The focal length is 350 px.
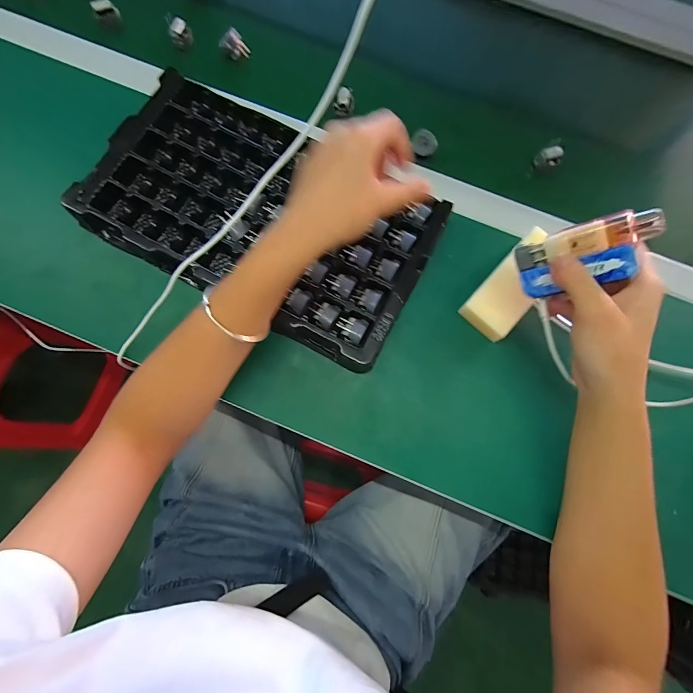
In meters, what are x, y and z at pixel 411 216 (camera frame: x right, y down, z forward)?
(0.071, -0.141, 0.380)

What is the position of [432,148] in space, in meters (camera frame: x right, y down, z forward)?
(0.102, -0.236, 0.419)

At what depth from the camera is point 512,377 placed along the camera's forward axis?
369mm

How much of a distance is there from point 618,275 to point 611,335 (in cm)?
4.5

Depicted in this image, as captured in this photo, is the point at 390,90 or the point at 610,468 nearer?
the point at 610,468

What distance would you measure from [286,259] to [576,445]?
0.974 ft

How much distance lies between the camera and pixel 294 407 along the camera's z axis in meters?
0.37

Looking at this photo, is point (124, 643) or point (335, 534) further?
point (335, 534)

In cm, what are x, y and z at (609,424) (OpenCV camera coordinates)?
(20.5, 6.1, 27.4)

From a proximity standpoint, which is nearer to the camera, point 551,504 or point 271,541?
point 551,504

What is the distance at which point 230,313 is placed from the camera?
284 millimetres

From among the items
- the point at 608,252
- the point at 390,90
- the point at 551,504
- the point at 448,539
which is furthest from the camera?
the point at 390,90

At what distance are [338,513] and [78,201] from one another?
1.640ft

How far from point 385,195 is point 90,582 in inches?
13.62

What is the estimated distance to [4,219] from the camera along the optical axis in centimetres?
48.7

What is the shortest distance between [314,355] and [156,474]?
181mm

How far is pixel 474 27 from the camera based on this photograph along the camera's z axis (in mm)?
600

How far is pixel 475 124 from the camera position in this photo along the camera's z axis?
67.8cm

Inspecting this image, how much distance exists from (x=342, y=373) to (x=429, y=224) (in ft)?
0.61

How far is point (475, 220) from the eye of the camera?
0.38 m

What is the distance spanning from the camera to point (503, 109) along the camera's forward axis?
65.8 cm

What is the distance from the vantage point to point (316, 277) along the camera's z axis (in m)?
0.36

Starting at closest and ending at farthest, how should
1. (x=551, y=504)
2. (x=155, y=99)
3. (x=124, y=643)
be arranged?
(x=124, y=643) → (x=551, y=504) → (x=155, y=99)
